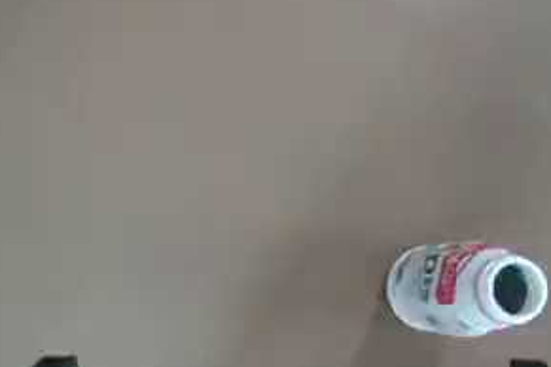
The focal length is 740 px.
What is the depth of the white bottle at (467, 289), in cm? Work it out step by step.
Physical size ≈ 5.7 cm
Endpoints: (467, 243), (467, 335)
Size in the image = 335 - 243 = 92 px
Distance = focal length * physical size / size in the image = 740 * 5.7 / 92 = 45.8 cm
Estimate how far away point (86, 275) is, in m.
0.562
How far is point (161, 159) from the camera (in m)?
0.588
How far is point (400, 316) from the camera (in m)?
0.579
